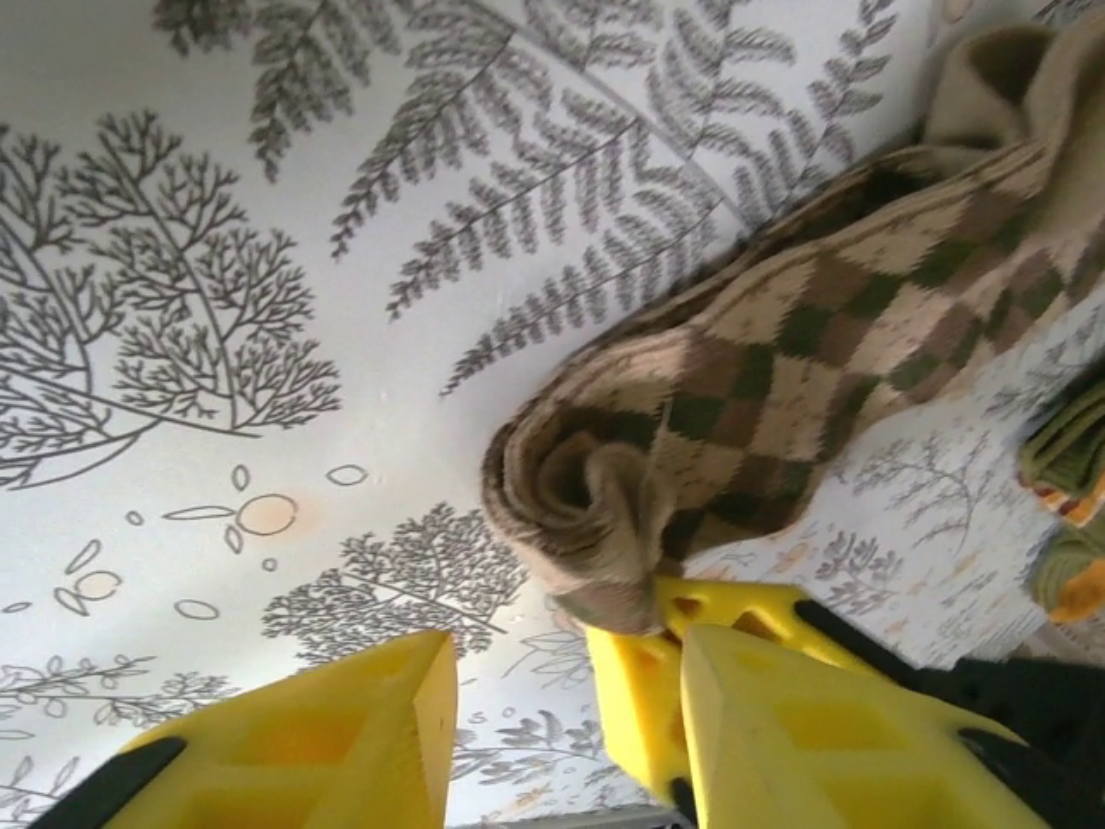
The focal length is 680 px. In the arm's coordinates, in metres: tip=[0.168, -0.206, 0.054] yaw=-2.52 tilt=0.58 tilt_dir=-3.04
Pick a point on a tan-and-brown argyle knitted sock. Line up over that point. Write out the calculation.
Tan-and-brown argyle knitted sock: at (688, 432)
Spot straight below the gripper: (466, 496)
Gap right in the image ≈ 0.044 m
Gap up in the image ≈ -0.002 m
Image right, in the arm's axes = (cos(yaw), sin(yaw)) = (cos(-2.52), sin(-2.52)) = (-0.813, -0.582)
Image up, in the arm's axes = (-sin(yaw), cos(yaw)) = (0.582, -0.813)
Move = gap right × image right + gap up × image up = 0.044 × (-0.813, -0.582) + (-0.002) × (0.582, -0.813) = (-0.037, -0.024) m
Goal = tip + move = (0.168, -0.206) + (-0.037, -0.024) = (0.131, -0.230) m
Length of the move = √((-0.037)² + (-0.024)²) = 0.044 m
Lined up already (within 0.02 m)? 0.044 ≥ 0.02, so no
